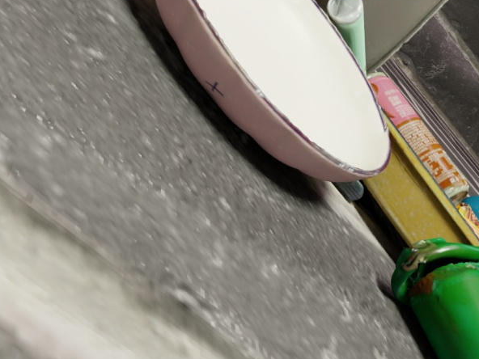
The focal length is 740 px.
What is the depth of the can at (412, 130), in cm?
72.5
